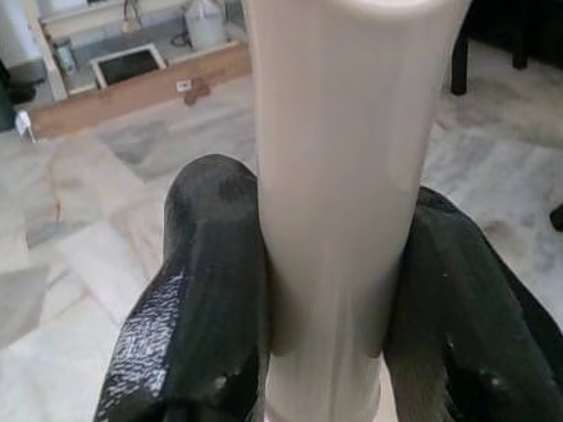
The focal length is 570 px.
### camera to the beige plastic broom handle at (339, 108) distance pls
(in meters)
Roughly 0.061 m from the viewpoint.

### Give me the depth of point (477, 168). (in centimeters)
Around 129.1 cm.

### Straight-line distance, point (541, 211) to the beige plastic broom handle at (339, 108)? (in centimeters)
Somewhere around 120.9 cm.

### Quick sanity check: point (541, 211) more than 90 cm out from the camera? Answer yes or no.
Yes

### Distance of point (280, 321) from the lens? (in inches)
Roughly 3.4 in from the viewpoint.

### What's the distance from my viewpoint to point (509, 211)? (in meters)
Looks like 1.170 m.

